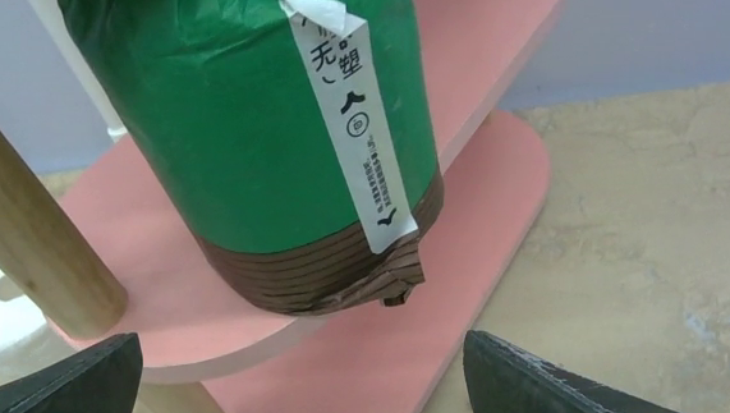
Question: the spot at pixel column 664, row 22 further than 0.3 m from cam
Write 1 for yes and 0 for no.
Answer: 1

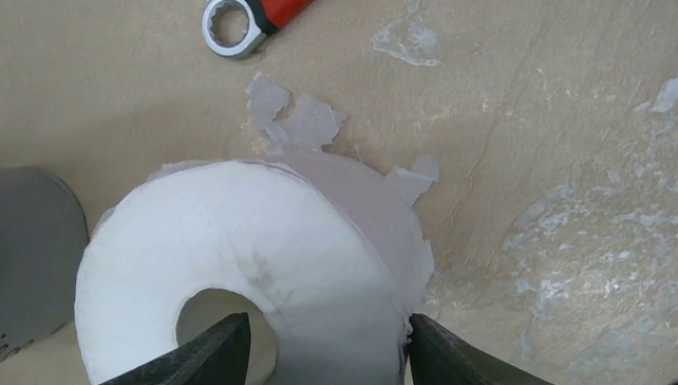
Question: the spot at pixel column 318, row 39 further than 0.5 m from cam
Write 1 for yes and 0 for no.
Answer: 0

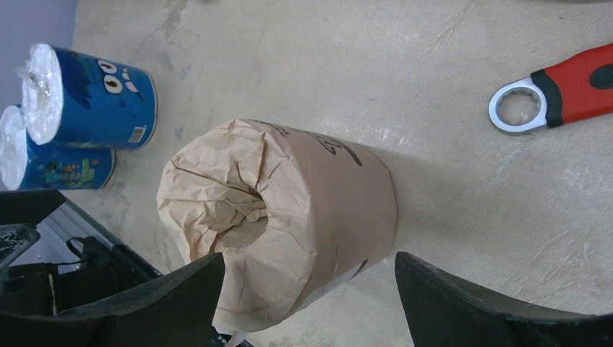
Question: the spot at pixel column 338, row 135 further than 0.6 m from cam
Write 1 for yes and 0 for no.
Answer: 0

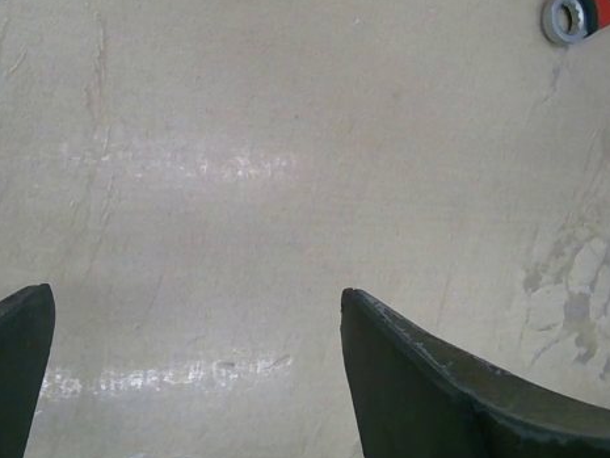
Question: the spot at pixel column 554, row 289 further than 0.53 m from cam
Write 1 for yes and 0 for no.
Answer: 0

